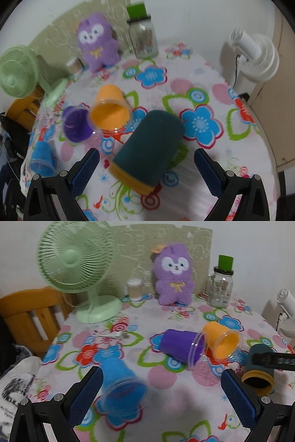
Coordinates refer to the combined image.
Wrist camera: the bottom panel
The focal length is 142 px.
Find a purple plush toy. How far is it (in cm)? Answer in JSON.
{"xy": [174, 274], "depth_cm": 43.4}
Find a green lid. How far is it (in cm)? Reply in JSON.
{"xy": [225, 263], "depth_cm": 39.2}
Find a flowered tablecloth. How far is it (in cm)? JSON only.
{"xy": [171, 415], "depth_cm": 19.3}
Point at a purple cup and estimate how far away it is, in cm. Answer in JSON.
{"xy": [180, 345], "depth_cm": 24.7}
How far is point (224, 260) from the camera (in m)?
0.389
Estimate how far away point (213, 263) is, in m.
0.521
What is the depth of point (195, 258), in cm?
50.3
